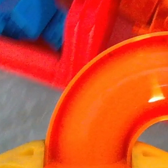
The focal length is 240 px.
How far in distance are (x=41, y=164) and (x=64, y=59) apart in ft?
0.357

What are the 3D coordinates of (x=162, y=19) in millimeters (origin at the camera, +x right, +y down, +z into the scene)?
(68, -56, 199)

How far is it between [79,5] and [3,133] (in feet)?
0.463

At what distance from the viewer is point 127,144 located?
8.3cm

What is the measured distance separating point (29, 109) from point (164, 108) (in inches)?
6.49

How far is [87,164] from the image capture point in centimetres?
8.4

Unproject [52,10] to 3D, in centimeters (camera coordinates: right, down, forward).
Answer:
(-2.8, -6.5, 20.5)

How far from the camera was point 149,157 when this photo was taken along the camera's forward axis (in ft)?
0.258

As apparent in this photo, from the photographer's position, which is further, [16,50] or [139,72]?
[16,50]

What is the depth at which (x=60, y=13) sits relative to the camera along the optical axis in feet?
0.696

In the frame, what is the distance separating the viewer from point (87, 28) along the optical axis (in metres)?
0.154

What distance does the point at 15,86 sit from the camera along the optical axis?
0.232m

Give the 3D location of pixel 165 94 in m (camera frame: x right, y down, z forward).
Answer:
(0.029, 0.004, 0.082)

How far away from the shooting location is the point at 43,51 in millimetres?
189

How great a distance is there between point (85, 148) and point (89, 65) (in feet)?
0.095

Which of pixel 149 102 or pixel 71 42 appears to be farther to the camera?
pixel 71 42

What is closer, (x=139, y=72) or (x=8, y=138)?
(x=139, y=72)

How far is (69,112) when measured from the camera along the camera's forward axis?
0.085 m

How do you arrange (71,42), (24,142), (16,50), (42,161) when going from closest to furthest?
(42,161) < (71,42) < (16,50) < (24,142)

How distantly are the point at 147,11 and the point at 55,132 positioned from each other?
15.8 centimetres

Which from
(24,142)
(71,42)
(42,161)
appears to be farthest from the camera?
(24,142)

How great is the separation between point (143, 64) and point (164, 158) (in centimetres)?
3.2

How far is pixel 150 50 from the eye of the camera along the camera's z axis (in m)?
0.083
